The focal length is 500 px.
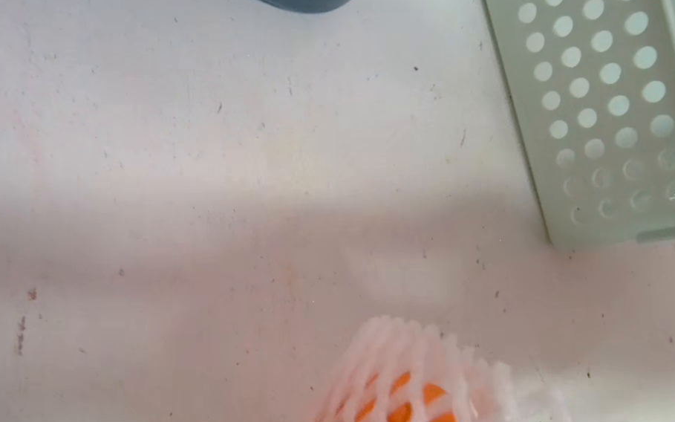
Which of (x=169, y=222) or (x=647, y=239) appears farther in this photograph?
(x=647, y=239)

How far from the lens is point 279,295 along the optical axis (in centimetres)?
18.2

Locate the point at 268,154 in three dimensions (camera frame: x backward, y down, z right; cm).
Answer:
(-19.2, -1.9, -2.7)

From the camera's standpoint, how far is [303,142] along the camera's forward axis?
0.20m

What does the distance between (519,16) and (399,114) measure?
0.296 ft

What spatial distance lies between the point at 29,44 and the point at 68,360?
89 mm

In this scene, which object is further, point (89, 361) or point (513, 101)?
point (513, 101)

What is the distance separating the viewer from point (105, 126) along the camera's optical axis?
157 mm

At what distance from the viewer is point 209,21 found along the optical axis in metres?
0.19

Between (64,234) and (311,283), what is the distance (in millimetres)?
89

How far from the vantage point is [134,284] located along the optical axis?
0.496ft

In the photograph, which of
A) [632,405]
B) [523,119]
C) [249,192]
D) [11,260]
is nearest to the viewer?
[11,260]

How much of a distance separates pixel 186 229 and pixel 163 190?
0.01 metres

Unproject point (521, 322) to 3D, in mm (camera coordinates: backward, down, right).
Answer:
(-268, 57, 97)

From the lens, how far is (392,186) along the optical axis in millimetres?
230

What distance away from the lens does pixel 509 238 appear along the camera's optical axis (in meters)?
0.28

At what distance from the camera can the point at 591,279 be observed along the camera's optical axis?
318 mm

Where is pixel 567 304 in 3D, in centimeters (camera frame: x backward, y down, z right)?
(-29.8, 5.3, 13.2)

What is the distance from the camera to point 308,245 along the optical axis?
195 mm

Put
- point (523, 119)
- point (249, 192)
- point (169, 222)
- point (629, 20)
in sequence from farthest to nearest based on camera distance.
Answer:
point (523, 119)
point (629, 20)
point (249, 192)
point (169, 222)

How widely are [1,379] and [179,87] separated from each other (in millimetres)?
104

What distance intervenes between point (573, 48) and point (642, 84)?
3.6 centimetres

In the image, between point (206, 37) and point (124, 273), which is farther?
point (206, 37)
